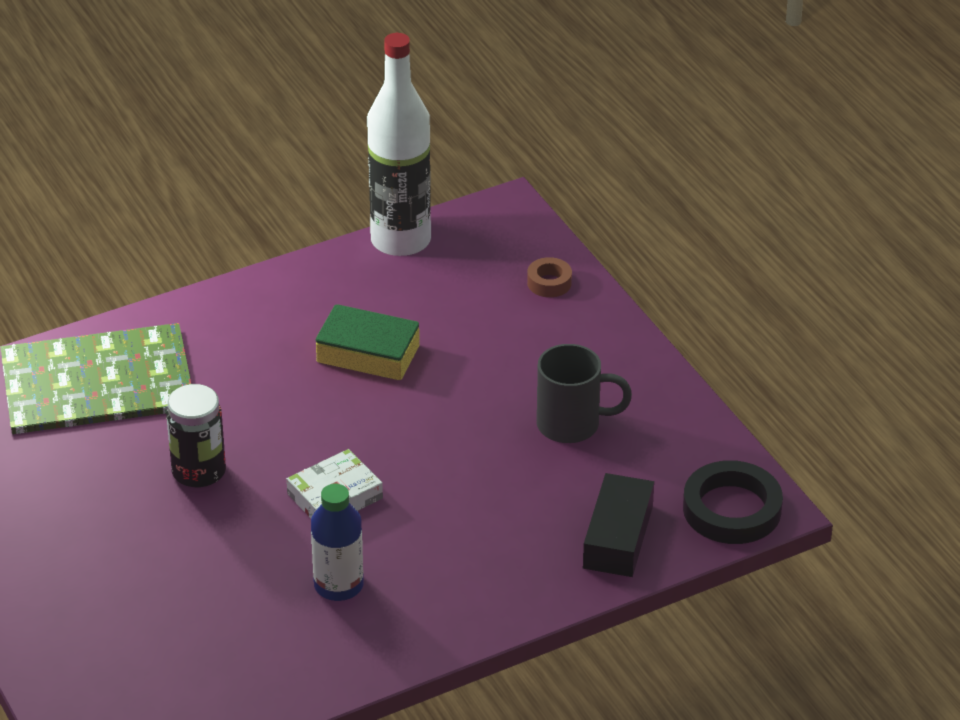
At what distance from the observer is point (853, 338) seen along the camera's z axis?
451.3 centimetres

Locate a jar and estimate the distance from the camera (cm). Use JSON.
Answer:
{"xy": [196, 436], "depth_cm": 319.6}

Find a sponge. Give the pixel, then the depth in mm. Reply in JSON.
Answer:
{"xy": [367, 342], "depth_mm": 3390}

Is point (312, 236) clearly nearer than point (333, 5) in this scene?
Yes

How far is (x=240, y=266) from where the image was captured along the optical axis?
4.64 metres

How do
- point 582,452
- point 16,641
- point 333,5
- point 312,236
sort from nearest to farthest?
point 16,641, point 582,452, point 312,236, point 333,5

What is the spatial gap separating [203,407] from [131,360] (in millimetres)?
244

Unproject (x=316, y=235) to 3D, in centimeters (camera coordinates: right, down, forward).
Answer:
(-27.0, -20.5, 470.5)

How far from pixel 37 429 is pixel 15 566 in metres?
0.22

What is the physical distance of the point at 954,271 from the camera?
4640mm

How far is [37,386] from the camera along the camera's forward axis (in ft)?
11.05

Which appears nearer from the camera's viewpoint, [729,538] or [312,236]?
[729,538]

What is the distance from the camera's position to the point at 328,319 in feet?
11.23

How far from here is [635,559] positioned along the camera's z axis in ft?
10.34

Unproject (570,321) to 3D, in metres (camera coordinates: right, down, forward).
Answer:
(0.110, -0.047, 3.478)

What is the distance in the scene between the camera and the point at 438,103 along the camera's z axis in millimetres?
4983

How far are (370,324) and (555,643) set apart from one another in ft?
1.70

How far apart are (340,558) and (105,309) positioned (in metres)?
1.58

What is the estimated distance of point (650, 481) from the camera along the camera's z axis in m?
3.21
